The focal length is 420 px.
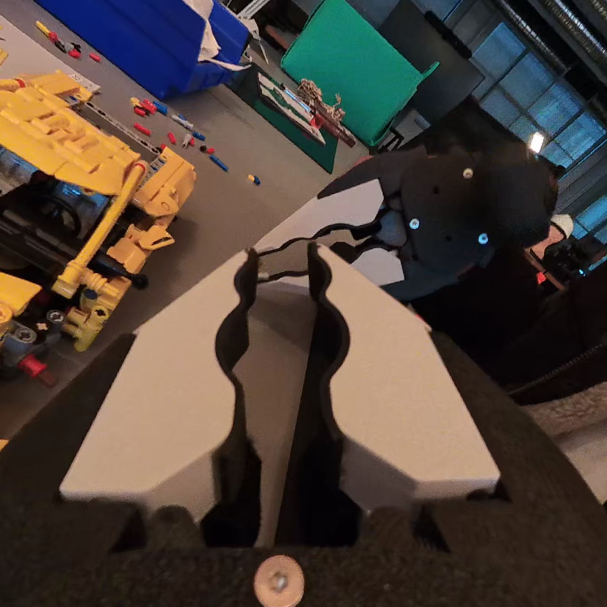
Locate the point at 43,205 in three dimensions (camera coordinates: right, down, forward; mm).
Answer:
(-126, -48, 197)

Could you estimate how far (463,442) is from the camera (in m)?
0.073

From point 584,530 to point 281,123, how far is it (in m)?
0.822

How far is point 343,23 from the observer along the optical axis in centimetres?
123.0

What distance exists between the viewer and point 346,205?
10.62 inches

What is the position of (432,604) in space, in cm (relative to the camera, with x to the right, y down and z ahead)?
(1.4, 3.4, 5.0)

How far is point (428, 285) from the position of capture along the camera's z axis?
0.274 m

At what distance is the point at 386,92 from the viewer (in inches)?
50.98

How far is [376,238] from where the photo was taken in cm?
28.9

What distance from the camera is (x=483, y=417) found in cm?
7.7

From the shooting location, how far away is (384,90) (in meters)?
1.293

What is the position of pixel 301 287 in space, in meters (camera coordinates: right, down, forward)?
(-0.002, -0.013, 0.285)

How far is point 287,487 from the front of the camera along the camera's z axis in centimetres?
22.2
